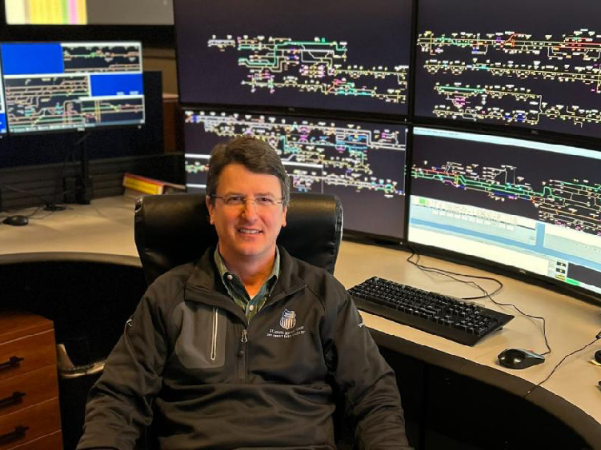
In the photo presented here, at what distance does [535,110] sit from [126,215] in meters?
1.63

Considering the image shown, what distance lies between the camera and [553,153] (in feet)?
6.73

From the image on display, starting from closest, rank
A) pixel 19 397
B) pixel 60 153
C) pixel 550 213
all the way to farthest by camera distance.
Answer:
pixel 550 213, pixel 19 397, pixel 60 153

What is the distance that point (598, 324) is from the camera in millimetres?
1916

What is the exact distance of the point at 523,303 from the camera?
6.74ft

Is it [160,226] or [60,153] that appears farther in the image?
[60,153]

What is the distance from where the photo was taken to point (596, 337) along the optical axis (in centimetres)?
184

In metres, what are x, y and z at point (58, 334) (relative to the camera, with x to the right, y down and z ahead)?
(-1.01, 0.46, 3.16)

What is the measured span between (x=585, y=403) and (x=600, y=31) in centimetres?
96

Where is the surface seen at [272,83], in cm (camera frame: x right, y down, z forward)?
(-10, -50, 265)

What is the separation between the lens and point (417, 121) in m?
2.36

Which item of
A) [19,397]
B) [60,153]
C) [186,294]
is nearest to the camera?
[186,294]

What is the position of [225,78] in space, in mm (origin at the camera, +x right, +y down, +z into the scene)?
(-275, -535, 2757)

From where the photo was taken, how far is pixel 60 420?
8.41 ft

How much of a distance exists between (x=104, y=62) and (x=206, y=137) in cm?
56

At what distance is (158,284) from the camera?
1.68 meters

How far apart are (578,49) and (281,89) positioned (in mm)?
1044

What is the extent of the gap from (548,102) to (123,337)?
4.18ft

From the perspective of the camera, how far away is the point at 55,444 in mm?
2561

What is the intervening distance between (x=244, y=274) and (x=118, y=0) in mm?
2348

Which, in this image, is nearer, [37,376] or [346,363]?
[346,363]

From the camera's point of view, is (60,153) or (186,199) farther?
(60,153)

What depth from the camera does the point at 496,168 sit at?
86.1 inches
